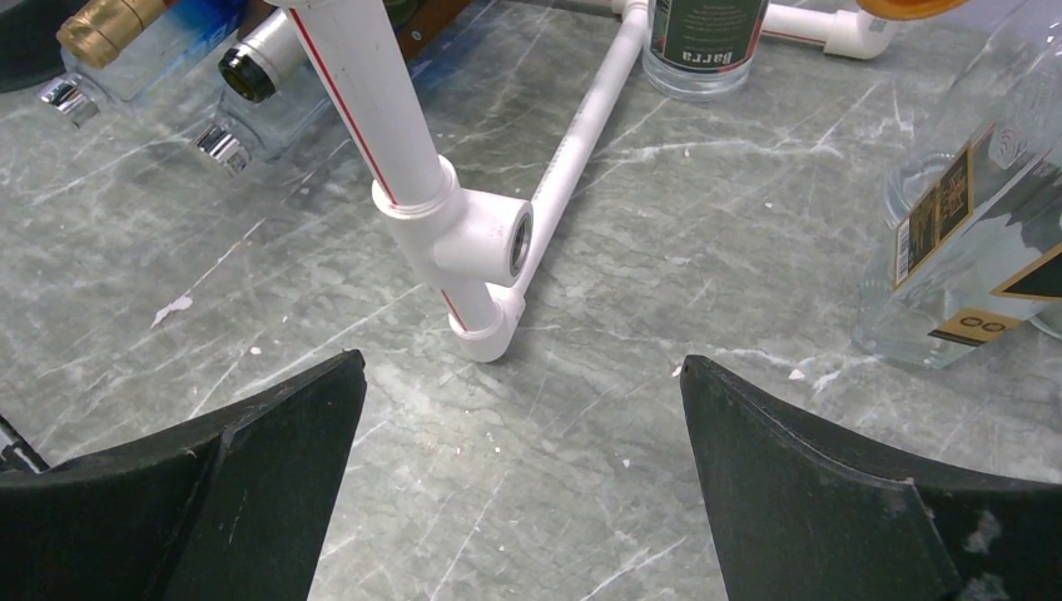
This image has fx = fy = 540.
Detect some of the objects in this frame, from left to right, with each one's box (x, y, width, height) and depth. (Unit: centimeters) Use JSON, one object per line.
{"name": "clear glass bottle", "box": [39, 0, 206, 128], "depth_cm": 46.1}
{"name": "clear glass bottle", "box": [194, 63, 138, 114], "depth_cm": 37.5}
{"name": "white PVC pipe frame", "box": [269, 0, 625, 362], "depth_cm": 21.8}
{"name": "clear glass bottle", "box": [642, 0, 127, 101], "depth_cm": 41.6}
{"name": "clear glass bottle", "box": [853, 0, 209, 367], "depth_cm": 24.8}

